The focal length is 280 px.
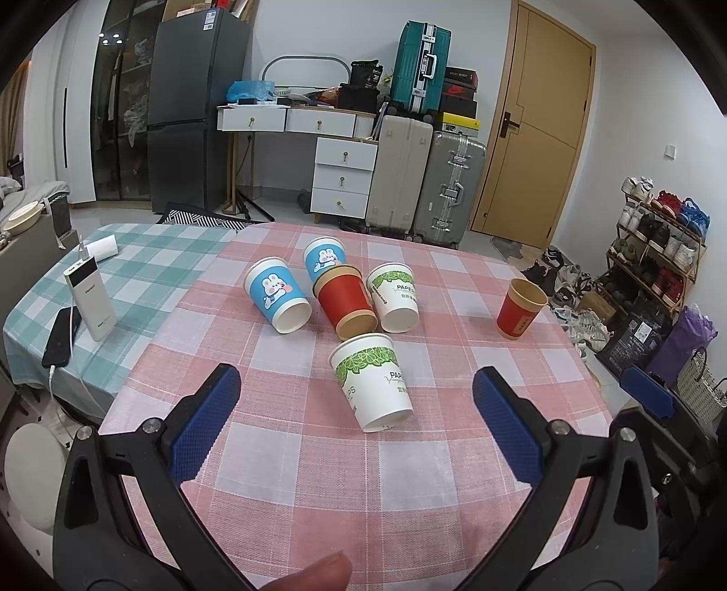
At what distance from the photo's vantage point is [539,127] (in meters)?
2.010

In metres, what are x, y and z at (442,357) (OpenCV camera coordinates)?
(0.129, 0.103, 0.401)

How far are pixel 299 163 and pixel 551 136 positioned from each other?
2.547 m

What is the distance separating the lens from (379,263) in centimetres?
61.3

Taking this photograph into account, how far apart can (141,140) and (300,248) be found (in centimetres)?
236.0

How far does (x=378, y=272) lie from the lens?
454mm

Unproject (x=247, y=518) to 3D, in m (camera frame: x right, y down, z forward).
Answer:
(-0.102, 0.212, 0.179)

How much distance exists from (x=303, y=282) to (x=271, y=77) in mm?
2121

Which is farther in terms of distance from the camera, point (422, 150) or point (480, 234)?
point (480, 234)

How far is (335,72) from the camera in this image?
167.4 centimetres

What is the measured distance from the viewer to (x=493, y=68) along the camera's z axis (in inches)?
67.93

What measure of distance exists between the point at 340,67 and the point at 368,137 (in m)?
0.722

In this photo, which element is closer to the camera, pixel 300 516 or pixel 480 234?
pixel 300 516

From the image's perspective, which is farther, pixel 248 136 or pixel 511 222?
pixel 511 222

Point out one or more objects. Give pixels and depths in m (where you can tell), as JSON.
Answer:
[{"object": "pink checked tablecloth", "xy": [291, 454], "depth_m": 0.248}, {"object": "red cup", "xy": [347, 300], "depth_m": 0.397}, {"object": "black phone", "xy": [61, 336]}, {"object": "shoe rack", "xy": [654, 254]}, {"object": "white power bank", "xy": [88, 298]}]

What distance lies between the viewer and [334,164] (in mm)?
1749

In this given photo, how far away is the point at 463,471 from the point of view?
250mm

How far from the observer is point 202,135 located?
1519 mm
